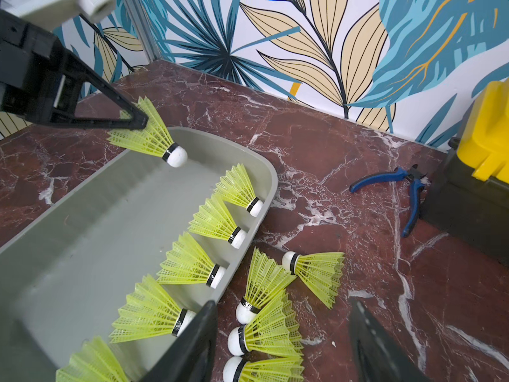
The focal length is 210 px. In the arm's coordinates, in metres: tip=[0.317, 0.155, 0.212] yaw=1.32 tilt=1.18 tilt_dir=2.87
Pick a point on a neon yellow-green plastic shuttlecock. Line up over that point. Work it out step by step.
Neon yellow-green plastic shuttlecock: at (93, 364)
Spot straight below the gripper: (277, 353)
Gap right in the image ≈ -0.175 m
Gap up in the image ≈ -0.010 m
Image right, in the arm's axes = (cos(yaw), sin(yaw)) = (cos(1.32), sin(1.32)) = (0.248, 0.969)
Image up, in the arm's axes = (-sin(yaw), cos(yaw)) = (-0.969, 0.248)
Move = gap right * image right + gap up * image up = -0.175 * (0.248, 0.969) + (-0.010) * (-0.969, 0.248) = (-0.034, -0.172) m
New position = tip + move = (0.317, 0.155) + (-0.034, -0.172) = (0.283, -0.017) m
Length of the move = sqrt((-0.034)^2 + (-0.172)^2) = 0.175 m
Already lined up (within 0.02 m)? 0.175 >= 0.02, so no
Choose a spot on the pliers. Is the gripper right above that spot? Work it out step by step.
Pliers: at (400, 174)
Spot straight below the gripper: (277, 353)
Gap right in the image ≈ 0.217 m
Gap up in the image ≈ 0.248 m
Image right, in the arm's axes = (cos(yaw), sin(yaw)) = (cos(1.32), sin(1.32)) = (0.248, 0.969)
Image up, in the arm's axes = (-sin(yaw), cos(yaw)) = (-0.969, 0.248)
Move = gap right * image right + gap up * image up = 0.217 * (0.248, 0.969) + 0.248 * (-0.969, 0.248) = (-0.186, 0.272) m
New position = tip + move = (0.317, 0.155) + (-0.186, 0.272) = (0.131, 0.427) m
Length of the move = sqrt((-0.186)^2 + 0.272^2) = 0.330 m
Lined up (within 0.02 m)? 0.330 >= 0.02, so no
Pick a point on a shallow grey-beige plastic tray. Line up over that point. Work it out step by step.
Shallow grey-beige plastic tray: at (59, 279)
Spot straight below the gripper: (277, 353)
Gap right in the image ≈ -0.295 m
Gap up in the image ≈ 0.077 m
Image right, in the arm's axes = (cos(yaw), sin(yaw)) = (cos(1.32), sin(1.32)) = (0.248, 0.969)
Image up, in the arm's axes = (-sin(yaw), cos(yaw)) = (-0.969, 0.248)
Move = gap right * image right + gap up * image up = -0.295 * (0.248, 0.969) + 0.077 * (-0.969, 0.248) = (-0.148, -0.267) m
New position = tip + move = (0.317, 0.155) + (-0.148, -0.267) = (0.169, -0.112) m
Length of the move = sqrt((-0.148)^2 + (-0.267)^2) = 0.305 m
Already lined up (within 0.02 m)? 0.305 >= 0.02, so no
